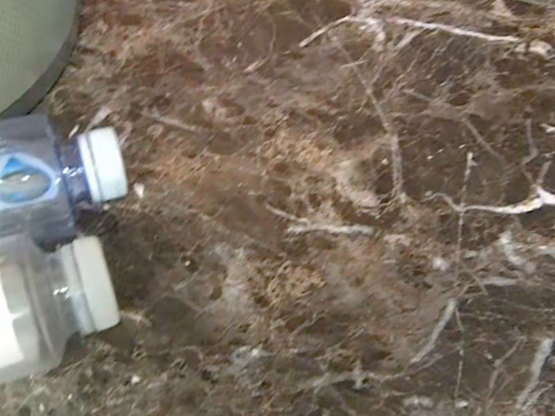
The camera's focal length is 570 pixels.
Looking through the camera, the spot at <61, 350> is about 23.8 cm away.
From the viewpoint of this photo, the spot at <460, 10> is 40.3 cm away.
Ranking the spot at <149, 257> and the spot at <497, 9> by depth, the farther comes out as the spot at <497, 9>.
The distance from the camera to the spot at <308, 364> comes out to 28.4 cm.
